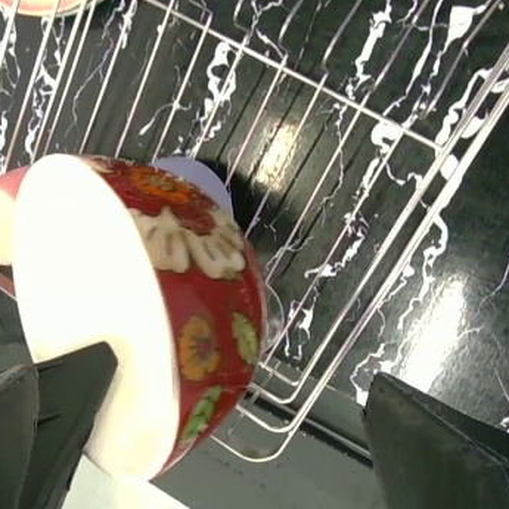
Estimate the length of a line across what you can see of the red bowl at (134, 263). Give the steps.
Physical size ~ 9.9 cm
Edge pixels: (63, 154), (211, 432)
Size in the image = sqrt((211 - 63)**2 + (432 - 154)**2) = 315 px
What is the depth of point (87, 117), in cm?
47.8
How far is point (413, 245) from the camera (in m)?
0.380
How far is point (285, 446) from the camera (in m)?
0.449
